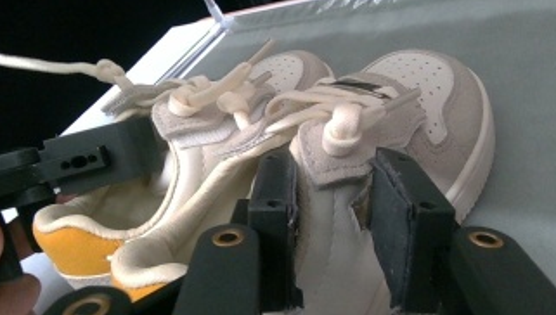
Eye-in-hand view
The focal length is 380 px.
distance between pixel 376,151 and pixel 97,191 (metres): 0.115
pixel 530,123 observed depth (metres): 0.157
pixel 376,151 camera range (metres): 0.098
pixel 395,224 distance from lens (metres): 0.081
sensor-to-pixel 0,281 distance (metres): 0.163
far object pixel 231,45 vs pixel 11,156: pixel 231,45
pixel 97,191 camera range (metres): 0.155
